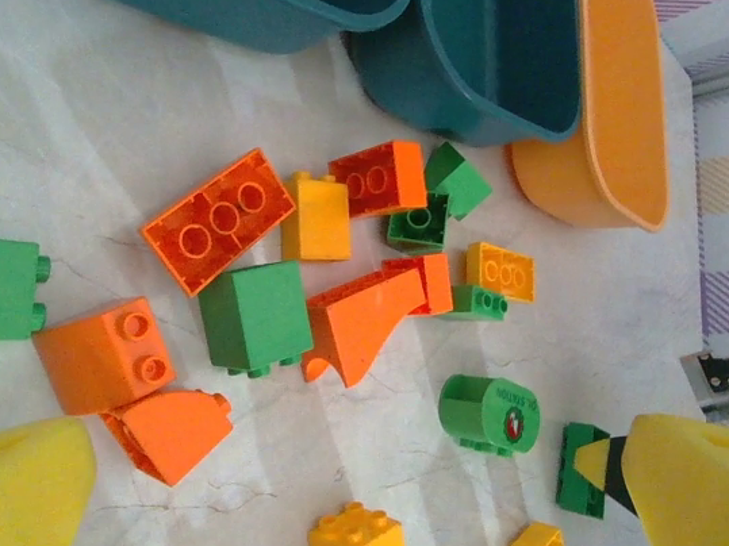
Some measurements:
Prompt: Do you think the small green brick at pixel (449, 175) or the orange brick at pixel (107, 360) is closer to the camera? Reply in plain English.
Response: The orange brick is nearer.

Prompt: Set the gripper width for the orange brick at pixel (107, 360): how wide is it? Reply in plain English.
Response: My estimate is 4.1 centimeters.

